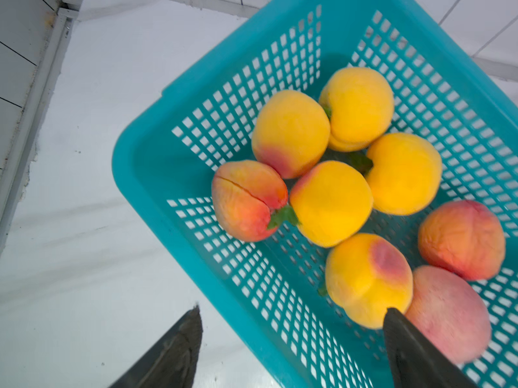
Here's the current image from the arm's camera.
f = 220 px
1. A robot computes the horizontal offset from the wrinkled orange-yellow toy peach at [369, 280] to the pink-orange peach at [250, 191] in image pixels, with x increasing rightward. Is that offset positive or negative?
Negative
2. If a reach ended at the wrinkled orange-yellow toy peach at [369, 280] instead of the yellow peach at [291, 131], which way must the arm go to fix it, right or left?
Left
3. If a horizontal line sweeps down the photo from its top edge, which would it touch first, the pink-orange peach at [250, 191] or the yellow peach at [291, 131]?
The yellow peach
